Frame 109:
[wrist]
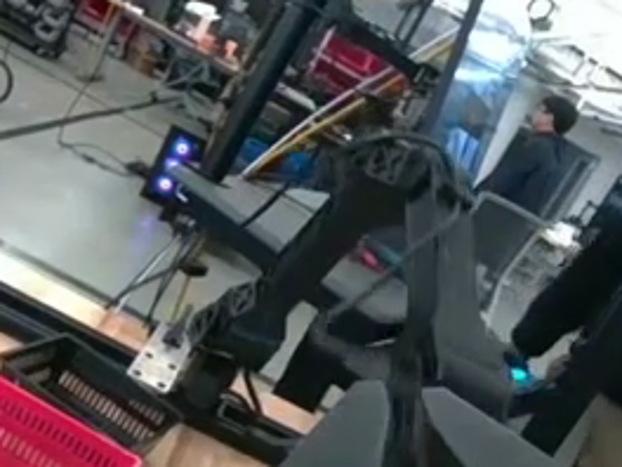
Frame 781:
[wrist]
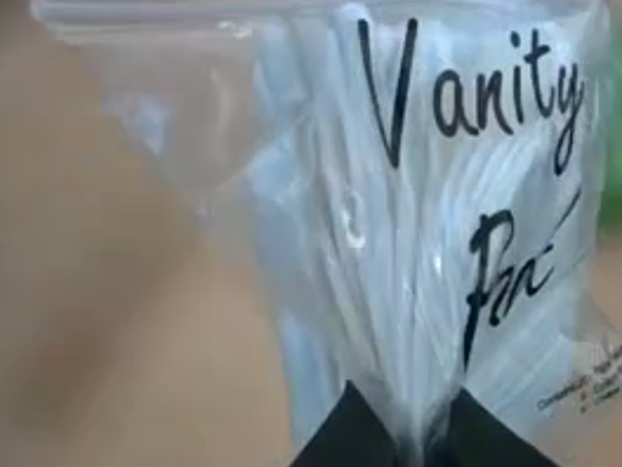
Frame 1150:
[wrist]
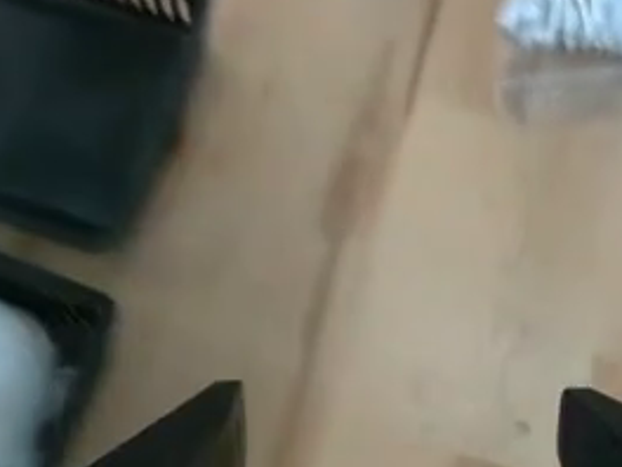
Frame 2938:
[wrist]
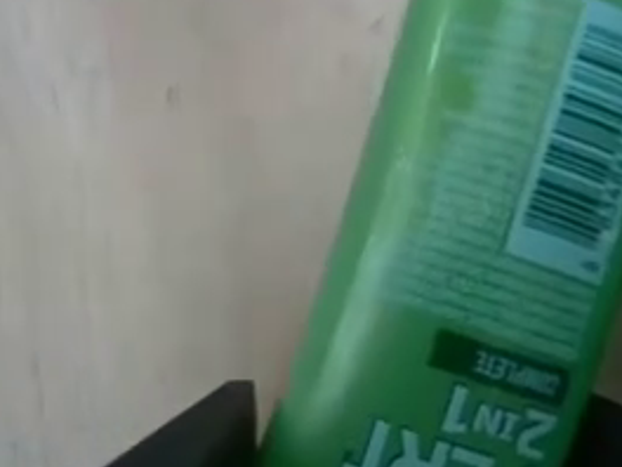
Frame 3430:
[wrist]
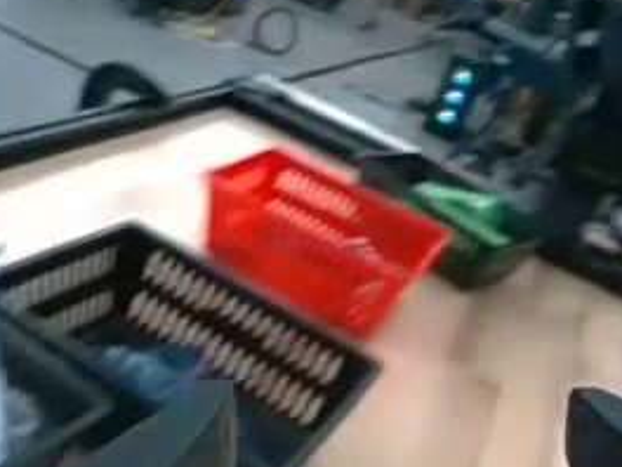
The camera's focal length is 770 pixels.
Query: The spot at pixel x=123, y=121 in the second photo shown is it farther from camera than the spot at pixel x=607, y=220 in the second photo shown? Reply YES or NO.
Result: NO
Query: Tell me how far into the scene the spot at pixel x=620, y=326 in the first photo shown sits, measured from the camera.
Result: The camera is 66.0 cm from the spot at pixel x=620, y=326 in the first photo shown.
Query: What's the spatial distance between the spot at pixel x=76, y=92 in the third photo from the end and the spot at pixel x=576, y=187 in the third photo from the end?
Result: Roughly 19.3 cm.
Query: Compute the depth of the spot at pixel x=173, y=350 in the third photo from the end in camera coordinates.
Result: Looks like 27.6 cm.
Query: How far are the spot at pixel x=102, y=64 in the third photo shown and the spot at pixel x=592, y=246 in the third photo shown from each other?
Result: My estimate is 19.8 cm.
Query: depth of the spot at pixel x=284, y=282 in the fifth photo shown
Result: Maybe 43.9 cm.
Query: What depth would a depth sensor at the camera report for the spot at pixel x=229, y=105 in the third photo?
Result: Close to 29.8 cm.
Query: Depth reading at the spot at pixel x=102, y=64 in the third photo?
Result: 30.1 cm from the camera.
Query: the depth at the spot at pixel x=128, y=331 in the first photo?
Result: Somewhere near 77.2 cm.
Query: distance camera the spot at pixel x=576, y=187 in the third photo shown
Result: Looks like 28.5 cm.
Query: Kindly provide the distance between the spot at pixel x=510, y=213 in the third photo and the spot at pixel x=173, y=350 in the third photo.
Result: Close to 13.4 cm.
